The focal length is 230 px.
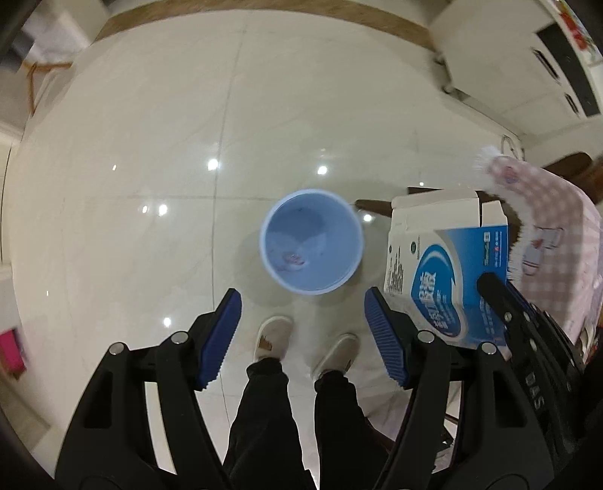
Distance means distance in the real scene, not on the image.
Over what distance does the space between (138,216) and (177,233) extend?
0.176 metres

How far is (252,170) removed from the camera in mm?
750

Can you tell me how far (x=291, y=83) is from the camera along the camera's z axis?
0.767m

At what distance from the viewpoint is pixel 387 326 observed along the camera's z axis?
90 millimetres

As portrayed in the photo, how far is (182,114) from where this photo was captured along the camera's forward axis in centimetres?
69.8

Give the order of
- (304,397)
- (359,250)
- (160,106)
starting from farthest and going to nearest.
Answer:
(304,397), (160,106), (359,250)

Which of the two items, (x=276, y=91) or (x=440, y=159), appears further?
(x=440, y=159)

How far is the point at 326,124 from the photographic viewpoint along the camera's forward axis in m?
0.793

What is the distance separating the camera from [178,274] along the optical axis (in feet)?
2.328

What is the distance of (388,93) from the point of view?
84.0cm

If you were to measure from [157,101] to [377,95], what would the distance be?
90.7 centimetres

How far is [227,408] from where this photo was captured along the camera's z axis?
0.741 m

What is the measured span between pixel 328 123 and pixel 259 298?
2.209 ft

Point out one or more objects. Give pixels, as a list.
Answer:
- light blue trash bin (271, 227)
- carton (445, 271)

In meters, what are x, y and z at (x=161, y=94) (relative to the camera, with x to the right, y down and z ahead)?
(-0.570, -0.552, 0.676)

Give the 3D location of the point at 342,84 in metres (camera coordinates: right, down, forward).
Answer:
(0.155, -0.601, 0.802)

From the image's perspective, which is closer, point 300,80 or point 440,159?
point 300,80

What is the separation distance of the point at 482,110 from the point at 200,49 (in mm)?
1550
